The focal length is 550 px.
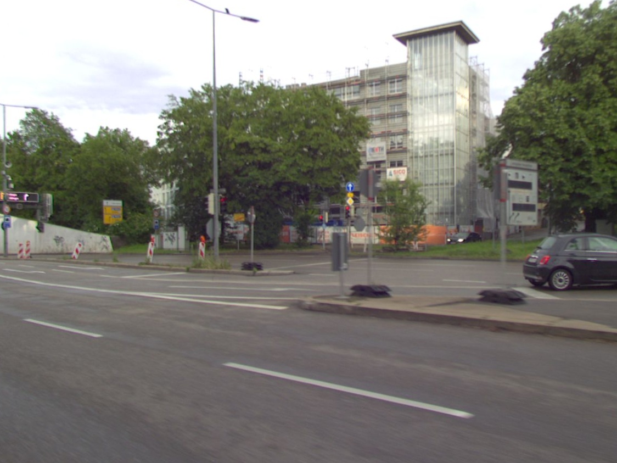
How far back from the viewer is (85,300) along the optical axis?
44.4 ft

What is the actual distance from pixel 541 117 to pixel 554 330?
3023 cm

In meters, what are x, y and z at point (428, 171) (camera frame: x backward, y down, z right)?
(-60.13, -6.43, 13.37)

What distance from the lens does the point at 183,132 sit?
44.7 m

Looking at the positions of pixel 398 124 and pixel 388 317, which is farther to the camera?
pixel 398 124

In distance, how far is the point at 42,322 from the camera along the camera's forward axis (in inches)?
399

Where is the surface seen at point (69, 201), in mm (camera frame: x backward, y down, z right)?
(-67769, -3462, -28977)

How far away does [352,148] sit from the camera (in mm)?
49376

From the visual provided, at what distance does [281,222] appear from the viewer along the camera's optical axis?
156 ft

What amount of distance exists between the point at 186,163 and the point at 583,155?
3031 cm

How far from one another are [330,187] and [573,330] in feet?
125

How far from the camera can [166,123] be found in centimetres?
4750

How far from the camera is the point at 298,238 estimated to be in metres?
48.5

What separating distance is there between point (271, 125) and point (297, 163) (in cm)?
591

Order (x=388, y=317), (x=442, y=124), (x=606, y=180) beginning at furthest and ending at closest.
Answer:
(x=442, y=124), (x=606, y=180), (x=388, y=317)

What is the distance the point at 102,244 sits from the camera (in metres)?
57.3

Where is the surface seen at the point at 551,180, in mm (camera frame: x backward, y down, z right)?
(-32574, -2986, 14730)

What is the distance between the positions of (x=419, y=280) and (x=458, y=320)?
1033 centimetres

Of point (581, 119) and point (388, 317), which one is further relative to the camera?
point (581, 119)

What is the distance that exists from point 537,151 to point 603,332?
2979 cm

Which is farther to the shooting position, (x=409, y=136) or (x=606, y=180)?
(x=409, y=136)

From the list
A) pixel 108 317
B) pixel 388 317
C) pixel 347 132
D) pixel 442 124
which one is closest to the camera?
pixel 388 317

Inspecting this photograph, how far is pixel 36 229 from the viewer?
6585 centimetres
